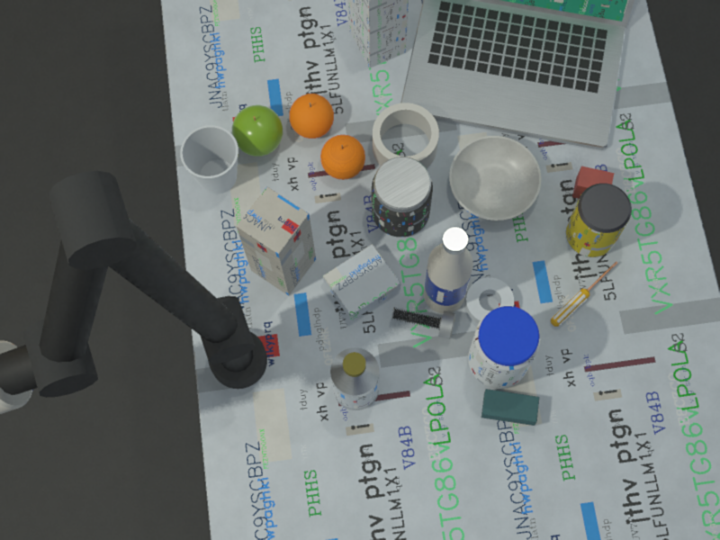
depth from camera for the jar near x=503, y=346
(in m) 1.43
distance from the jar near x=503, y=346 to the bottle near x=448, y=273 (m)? 0.12
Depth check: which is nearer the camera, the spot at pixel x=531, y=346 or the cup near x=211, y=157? spot at pixel x=531, y=346
